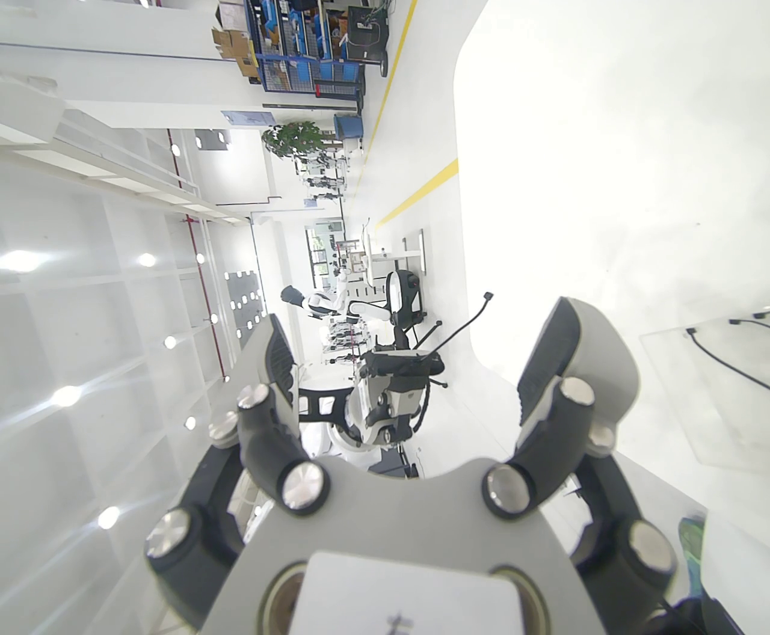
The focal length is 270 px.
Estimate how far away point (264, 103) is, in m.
4.314
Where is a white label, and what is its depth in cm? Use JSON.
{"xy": [349, 594], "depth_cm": 4.1}
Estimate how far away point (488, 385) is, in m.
1.922
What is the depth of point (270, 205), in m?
6.355
